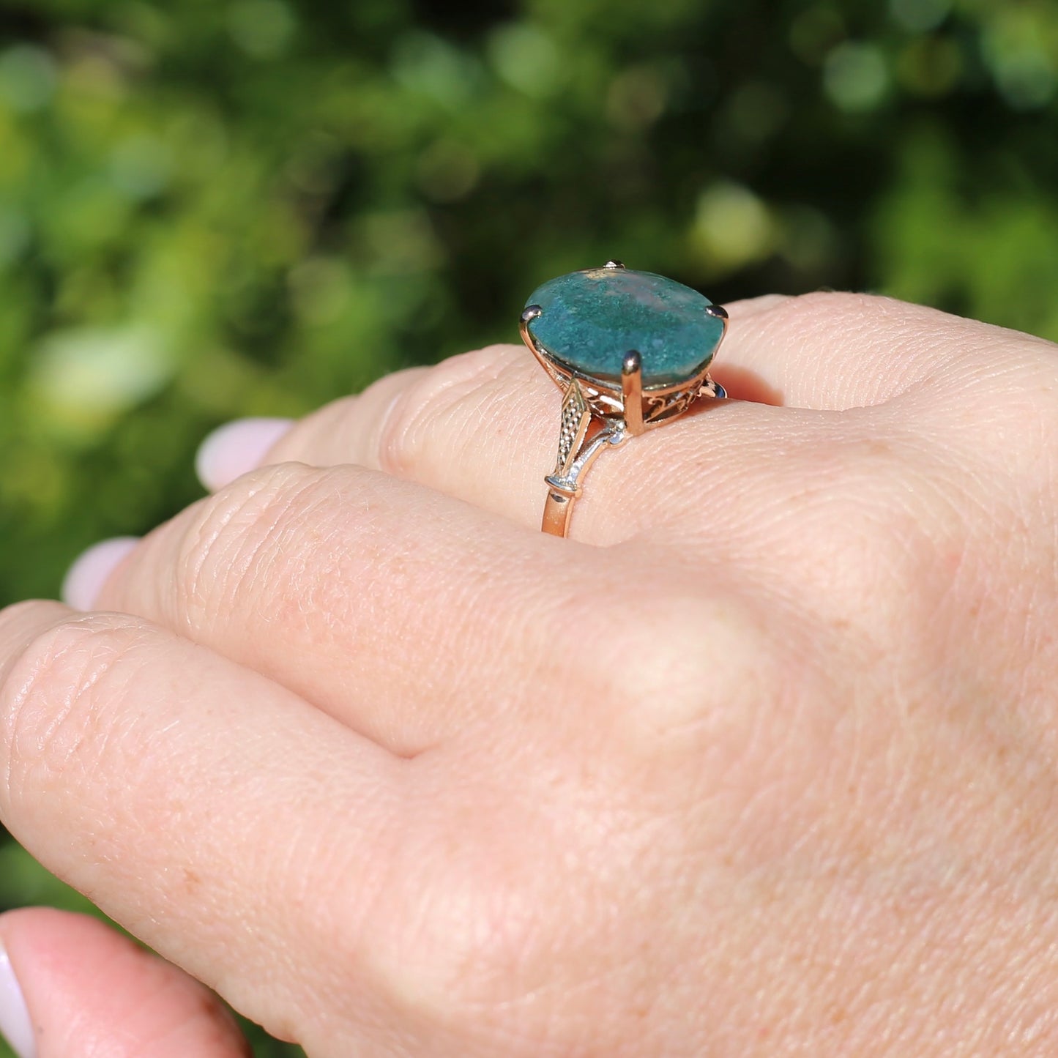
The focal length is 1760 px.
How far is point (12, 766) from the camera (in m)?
0.137
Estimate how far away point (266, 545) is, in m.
0.138
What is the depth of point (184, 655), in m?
0.137
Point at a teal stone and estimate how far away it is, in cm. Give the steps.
Pixel: (625, 325)
Opposite edges: (526, 304), (720, 337)
Apparent span = √((720 - 526)² + (337 - 304)²) = 197 px
True span ≈ 1.5 cm
Distance from the camera = focal length × true span / apparent span = 1760 × 1.5 / 197 = 13.4 cm
